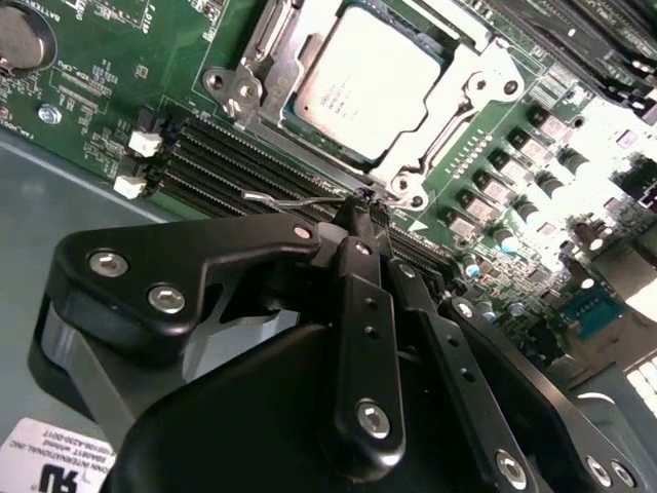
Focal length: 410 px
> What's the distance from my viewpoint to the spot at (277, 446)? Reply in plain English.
Seen from the camera, the spot at (277, 446) lies at a depth of 6.1 centimeters.
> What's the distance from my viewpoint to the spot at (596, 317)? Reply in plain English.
Seen from the camera, the spot at (596, 317) lies at a depth of 19.8 centimeters.
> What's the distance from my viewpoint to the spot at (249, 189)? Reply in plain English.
Seen from the camera, the spot at (249, 189) lies at a depth of 17.3 centimeters.
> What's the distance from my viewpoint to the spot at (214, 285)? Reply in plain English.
Seen from the camera, the spot at (214, 285) lies at a depth of 9.5 centimeters.
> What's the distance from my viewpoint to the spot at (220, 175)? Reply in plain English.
Seen from the camera, the spot at (220, 175) lies at a depth of 16.8 centimeters.
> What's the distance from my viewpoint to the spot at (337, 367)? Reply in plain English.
Seen from the camera, the spot at (337, 367) lies at a depth of 7.1 centimeters.
